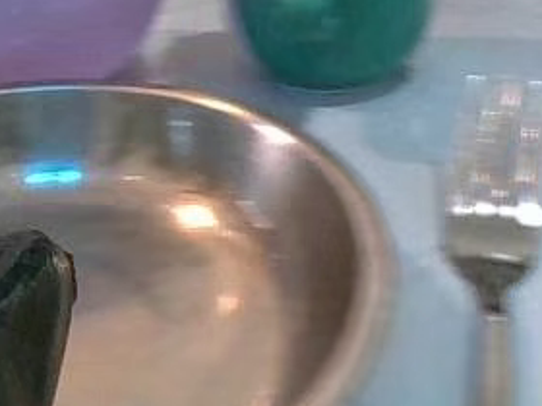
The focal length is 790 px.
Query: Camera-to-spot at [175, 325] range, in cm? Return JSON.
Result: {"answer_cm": 18.0}
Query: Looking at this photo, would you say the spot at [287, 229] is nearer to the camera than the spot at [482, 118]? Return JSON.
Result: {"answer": true}
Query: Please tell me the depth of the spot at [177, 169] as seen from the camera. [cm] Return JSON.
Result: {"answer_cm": 21.6}
